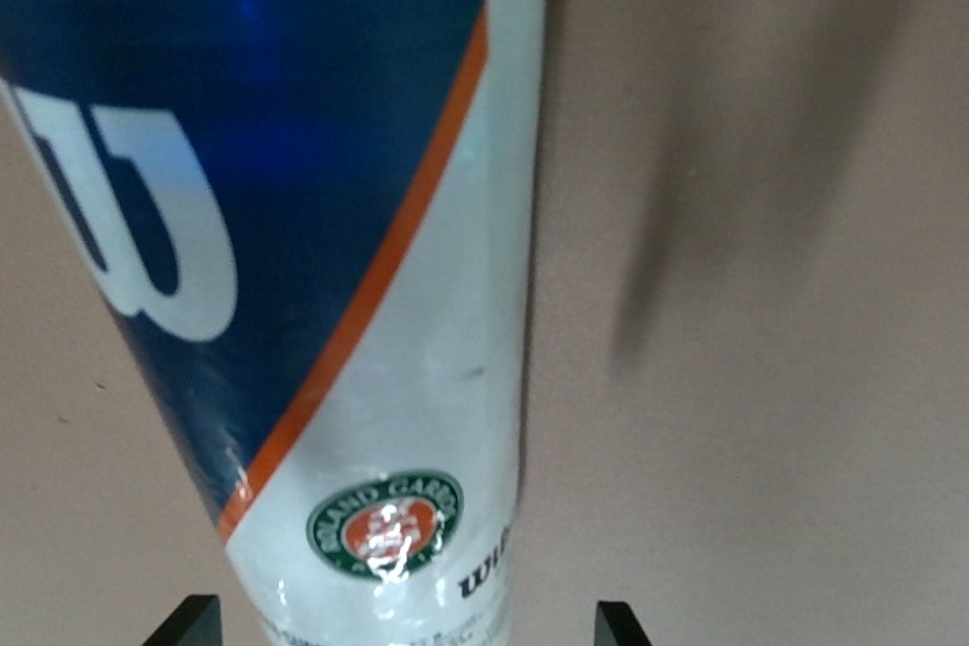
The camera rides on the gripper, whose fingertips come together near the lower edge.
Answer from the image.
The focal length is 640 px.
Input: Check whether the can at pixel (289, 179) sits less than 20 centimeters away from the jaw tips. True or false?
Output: True.
